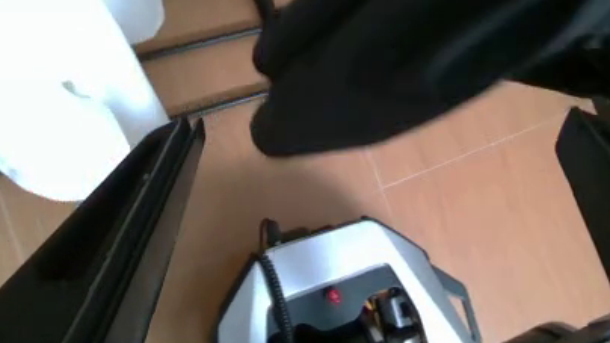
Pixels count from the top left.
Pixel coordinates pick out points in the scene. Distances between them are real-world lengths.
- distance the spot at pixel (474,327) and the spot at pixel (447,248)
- 0.29 metres
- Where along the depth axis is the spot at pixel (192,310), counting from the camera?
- 1.15 metres
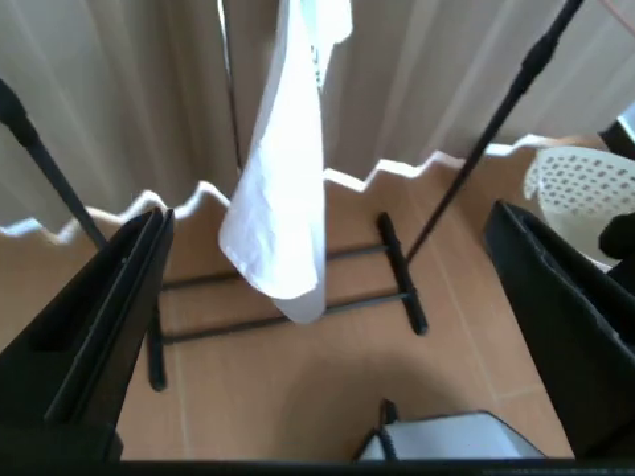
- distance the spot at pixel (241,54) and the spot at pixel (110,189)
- 0.59 metres
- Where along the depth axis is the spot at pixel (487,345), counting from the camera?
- 1.28 metres
